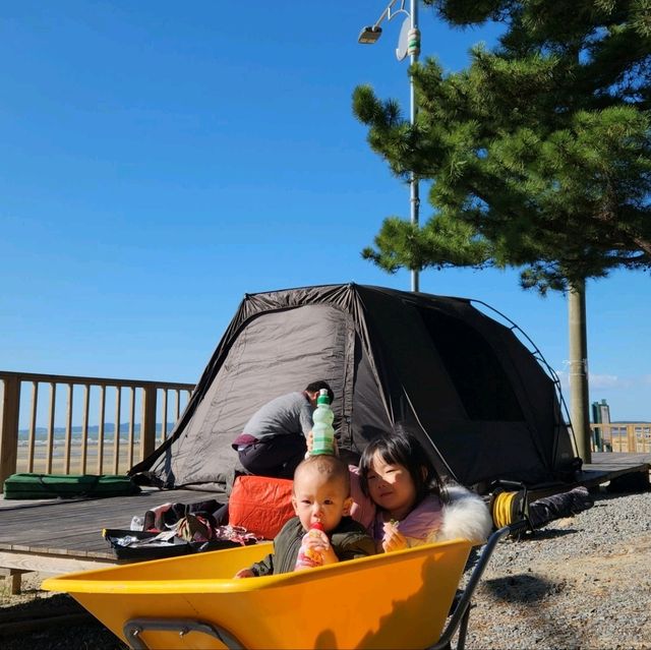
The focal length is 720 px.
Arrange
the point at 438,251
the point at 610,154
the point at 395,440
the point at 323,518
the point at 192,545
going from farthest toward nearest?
1. the point at 438,251
2. the point at 610,154
3. the point at 192,545
4. the point at 395,440
5. the point at 323,518

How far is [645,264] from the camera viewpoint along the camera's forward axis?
707 cm

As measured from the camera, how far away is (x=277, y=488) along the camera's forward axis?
4164mm

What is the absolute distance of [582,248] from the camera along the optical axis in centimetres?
648

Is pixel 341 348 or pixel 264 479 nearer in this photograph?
pixel 264 479

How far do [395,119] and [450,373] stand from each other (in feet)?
7.51

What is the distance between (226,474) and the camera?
6.03 m

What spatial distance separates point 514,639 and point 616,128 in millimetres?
3503

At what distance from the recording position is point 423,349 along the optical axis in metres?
6.35

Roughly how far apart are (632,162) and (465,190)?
1.37 metres

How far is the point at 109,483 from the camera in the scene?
6105mm

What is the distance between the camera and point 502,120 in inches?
246

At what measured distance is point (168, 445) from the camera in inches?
271

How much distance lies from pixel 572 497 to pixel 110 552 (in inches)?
166

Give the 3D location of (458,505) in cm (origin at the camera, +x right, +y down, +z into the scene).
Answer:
(44, 60, 242)

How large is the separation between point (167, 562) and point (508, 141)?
4.46 m

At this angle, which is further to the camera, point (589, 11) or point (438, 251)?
point (438, 251)

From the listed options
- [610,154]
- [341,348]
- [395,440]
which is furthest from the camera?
[341,348]

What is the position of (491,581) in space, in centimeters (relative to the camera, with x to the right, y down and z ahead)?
(93, 144, 406)

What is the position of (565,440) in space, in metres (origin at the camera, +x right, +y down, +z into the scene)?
(2.58, 1.25, 7.80)

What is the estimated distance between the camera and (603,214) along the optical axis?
582 centimetres

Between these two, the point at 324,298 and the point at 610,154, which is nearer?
the point at 610,154

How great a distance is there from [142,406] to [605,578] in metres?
5.43
